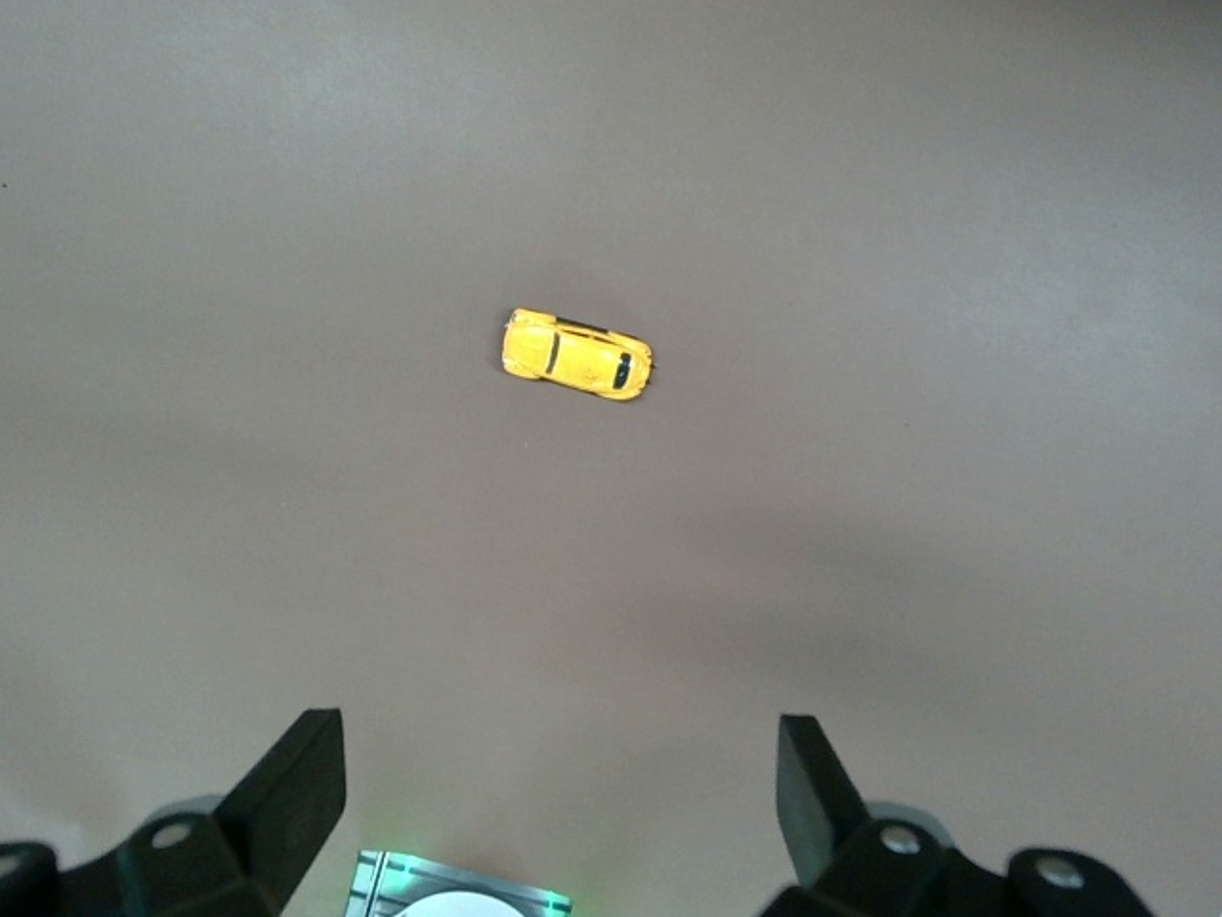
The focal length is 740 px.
[INFO] the car at <577, 354> real-world length: 4.3 inches
